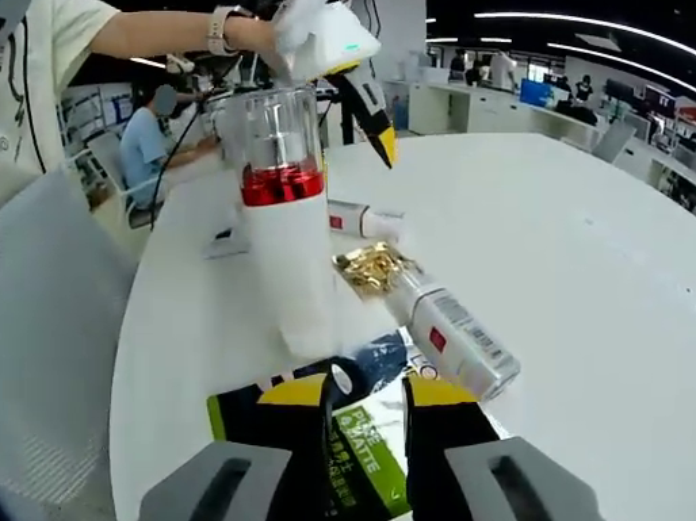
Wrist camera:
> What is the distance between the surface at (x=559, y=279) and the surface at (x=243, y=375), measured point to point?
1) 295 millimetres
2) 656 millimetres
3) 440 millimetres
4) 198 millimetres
1
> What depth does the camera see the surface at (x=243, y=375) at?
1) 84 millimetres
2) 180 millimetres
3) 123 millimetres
2
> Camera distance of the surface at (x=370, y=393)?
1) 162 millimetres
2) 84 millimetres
1
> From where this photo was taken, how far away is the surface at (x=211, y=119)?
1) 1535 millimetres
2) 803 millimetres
1
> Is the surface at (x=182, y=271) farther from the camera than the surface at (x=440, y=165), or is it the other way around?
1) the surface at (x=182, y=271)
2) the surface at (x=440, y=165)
2
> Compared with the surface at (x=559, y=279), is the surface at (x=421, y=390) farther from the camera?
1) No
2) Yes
1
